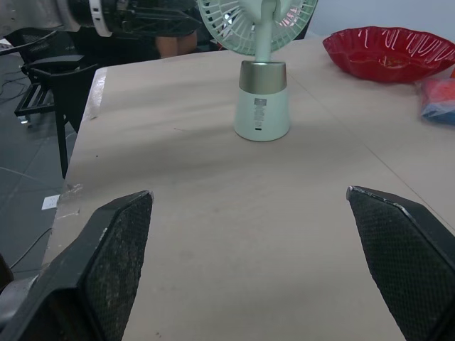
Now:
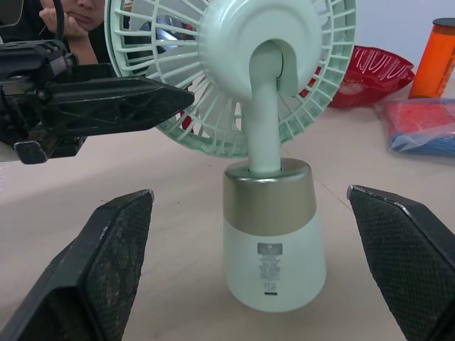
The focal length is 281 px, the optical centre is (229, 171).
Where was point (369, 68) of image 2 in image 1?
[418, 51]
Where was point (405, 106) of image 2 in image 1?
[443, 83]
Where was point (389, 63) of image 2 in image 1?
[438, 47]
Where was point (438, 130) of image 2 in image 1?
out of view
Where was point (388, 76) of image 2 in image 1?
[436, 59]
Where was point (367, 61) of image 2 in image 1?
[417, 45]
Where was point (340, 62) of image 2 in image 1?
moved
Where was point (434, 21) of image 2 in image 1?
out of view
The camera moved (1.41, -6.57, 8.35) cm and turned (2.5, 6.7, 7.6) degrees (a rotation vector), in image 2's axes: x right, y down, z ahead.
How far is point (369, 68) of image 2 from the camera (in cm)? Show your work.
In image 1: (418, 51)
Lens distortion: small
With the camera's turn undone = (418, 51) rotated by (-2.5, -6.7, -7.6) degrees = (356, 52)
Shift in y = 52 − 68 = -16 px
Pixels from centre = 52 − 171 = -119 px
Depth = (focal length × move down − pixels from centre × move ahead) ÷ shift = (281 × (-6.57) − (-119) × 8.35) ÷ (-16) = (-1846.17 − (-993.65)) ÷ (-16) = -852.52 ÷ (-16) = 53.3 cm
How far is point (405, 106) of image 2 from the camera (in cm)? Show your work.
In image 1: (443, 83)
Lens distortion: small
With the camera's turn undone = (443, 83) rotated by (-2.5, -6.7, -7.6) degrees = (382, 79)
Shift in y = 79 − 106 = -27 px
Pixels from centre = 79 − 171 = -92 px
Depth = (focal length × move down − pixels from centre × move ahead) ÷ shift = (281 × (-6.57) − (-92) × 8.35) ÷ (-27) = (-1846.17 − (-768.2)) ÷ (-27) = -1077.97 ÷ (-27) = 39.9 cm
